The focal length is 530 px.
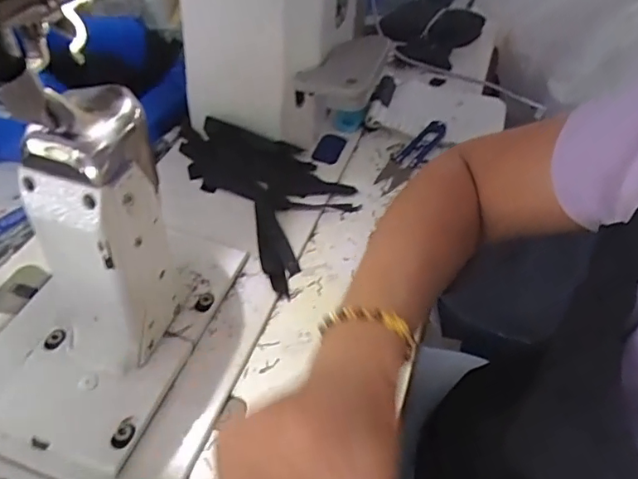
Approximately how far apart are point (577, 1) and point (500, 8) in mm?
95

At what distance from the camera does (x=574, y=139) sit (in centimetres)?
30.5

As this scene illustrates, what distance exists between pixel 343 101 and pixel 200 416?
0.288 meters

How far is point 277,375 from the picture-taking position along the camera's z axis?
38.3cm

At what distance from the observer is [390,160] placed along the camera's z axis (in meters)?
0.544

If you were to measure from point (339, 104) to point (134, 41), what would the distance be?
26.7 centimetres

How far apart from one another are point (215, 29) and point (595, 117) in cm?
23.6

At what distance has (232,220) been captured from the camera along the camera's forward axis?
0.482m

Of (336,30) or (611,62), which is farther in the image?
(611,62)

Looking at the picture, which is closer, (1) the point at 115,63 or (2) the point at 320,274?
(2) the point at 320,274

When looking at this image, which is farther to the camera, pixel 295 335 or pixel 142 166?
pixel 295 335

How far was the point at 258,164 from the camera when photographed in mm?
523

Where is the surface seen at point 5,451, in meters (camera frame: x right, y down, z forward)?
(-0.198, 0.134, 0.338)

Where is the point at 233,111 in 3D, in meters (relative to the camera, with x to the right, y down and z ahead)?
(-0.086, -0.129, 0.538)

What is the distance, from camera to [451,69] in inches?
26.38

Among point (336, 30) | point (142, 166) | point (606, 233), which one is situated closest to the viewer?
point (606, 233)

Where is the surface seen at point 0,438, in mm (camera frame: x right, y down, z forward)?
(-203, 127, 341)

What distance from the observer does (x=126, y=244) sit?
1.024 ft

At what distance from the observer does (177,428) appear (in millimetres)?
352

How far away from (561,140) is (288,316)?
0.753ft

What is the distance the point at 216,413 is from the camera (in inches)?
14.15

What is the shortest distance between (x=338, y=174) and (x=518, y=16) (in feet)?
1.254

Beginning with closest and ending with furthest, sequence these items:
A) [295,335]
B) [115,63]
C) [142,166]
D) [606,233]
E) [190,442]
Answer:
[606,233], [142,166], [190,442], [295,335], [115,63]
